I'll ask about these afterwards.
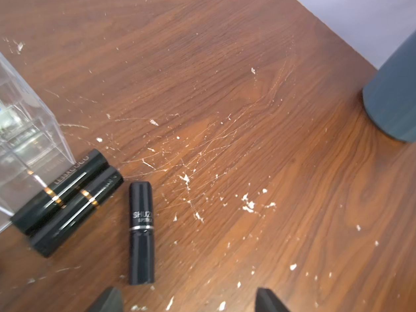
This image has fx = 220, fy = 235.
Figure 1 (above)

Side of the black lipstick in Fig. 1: left.
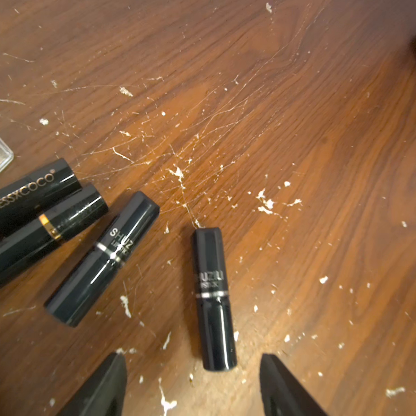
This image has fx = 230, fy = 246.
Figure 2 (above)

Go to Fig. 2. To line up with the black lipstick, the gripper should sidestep left.
